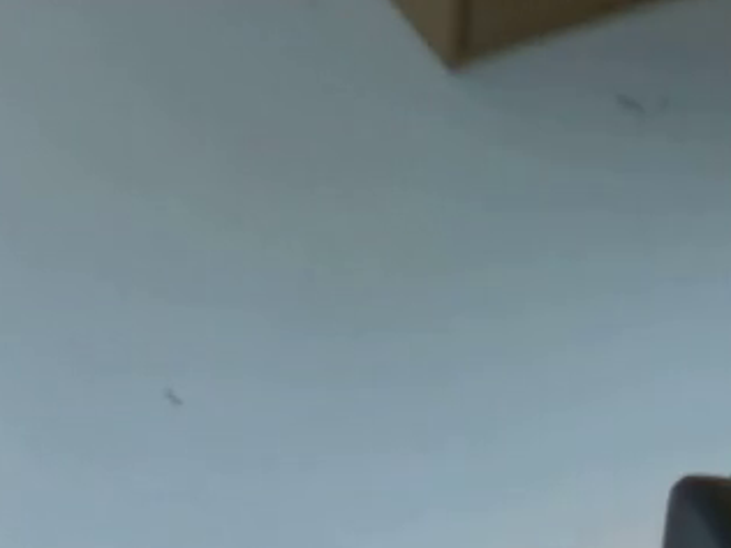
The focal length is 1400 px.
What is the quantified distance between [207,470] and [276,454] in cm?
1.7

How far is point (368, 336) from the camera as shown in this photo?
0.353m

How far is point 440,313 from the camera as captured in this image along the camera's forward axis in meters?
0.358

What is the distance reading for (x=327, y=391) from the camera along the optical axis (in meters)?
0.342

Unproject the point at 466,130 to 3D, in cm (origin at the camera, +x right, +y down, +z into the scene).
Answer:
(2.8, -4.1, 40.2)

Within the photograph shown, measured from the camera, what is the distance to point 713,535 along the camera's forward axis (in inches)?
4.25

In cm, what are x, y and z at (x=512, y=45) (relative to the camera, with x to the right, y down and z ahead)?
(4.2, -6.6, 41.1)

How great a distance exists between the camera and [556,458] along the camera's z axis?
12.94 inches

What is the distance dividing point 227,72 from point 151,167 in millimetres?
45

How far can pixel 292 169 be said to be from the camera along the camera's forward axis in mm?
394

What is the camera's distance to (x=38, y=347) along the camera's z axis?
1.159ft

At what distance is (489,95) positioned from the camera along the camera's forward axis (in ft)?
1.349

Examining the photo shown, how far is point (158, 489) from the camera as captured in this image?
325 millimetres

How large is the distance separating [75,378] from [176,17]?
145 mm

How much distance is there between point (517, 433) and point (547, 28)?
0.133 meters

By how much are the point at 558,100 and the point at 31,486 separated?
0.611ft

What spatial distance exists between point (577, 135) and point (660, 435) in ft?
0.334

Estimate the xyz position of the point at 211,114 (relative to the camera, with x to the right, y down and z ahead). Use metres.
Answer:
(-0.045, -0.047, 0.411)
